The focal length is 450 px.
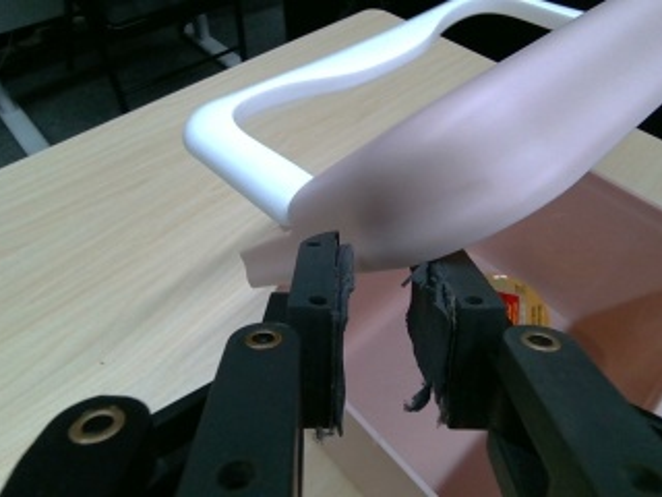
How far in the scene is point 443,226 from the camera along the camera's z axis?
94 millimetres

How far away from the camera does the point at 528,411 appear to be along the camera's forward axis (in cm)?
6.4

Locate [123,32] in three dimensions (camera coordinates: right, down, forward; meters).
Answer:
(-0.520, -0.542, 1.128)

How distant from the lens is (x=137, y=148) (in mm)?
477

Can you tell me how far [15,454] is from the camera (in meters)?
0.289

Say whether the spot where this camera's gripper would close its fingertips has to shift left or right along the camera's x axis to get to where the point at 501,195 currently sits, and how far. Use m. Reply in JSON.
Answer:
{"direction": "right", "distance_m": 0.023}

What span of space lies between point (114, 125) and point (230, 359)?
20.09 inches

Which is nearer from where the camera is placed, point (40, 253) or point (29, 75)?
point (40, 253)

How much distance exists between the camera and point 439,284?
9.1cm

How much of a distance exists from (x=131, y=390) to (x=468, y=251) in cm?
28.8

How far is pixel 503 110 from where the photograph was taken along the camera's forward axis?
0.300 ft

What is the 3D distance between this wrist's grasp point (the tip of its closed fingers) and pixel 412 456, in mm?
220

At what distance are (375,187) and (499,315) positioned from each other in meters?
0.038

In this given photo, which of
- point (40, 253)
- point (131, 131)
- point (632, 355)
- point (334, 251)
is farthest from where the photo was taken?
point (131, 131)

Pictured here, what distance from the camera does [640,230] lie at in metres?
0.272

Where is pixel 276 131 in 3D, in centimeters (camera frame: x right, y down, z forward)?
(-6.0, -12.9, 49.7)

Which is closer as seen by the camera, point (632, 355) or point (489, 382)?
point (489, 382)

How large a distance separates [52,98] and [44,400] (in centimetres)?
159.9

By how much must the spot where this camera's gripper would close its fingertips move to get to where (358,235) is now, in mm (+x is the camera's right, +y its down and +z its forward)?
(-5, -11, -1)

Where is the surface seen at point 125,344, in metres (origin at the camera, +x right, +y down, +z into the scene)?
(-0.153, 0.072, 0.337)

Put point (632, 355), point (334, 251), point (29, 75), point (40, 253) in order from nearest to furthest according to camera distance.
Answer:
point (334, 251), point (632, 355), point (40, 253), point (29, 75)

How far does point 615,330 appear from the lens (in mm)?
311

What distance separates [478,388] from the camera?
8.1 cm

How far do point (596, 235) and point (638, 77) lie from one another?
0.226 m

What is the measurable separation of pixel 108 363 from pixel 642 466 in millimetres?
345

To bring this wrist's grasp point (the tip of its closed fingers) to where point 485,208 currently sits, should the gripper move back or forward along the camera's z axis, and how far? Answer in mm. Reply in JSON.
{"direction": "back", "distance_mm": 23}

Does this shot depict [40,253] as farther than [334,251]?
Yes
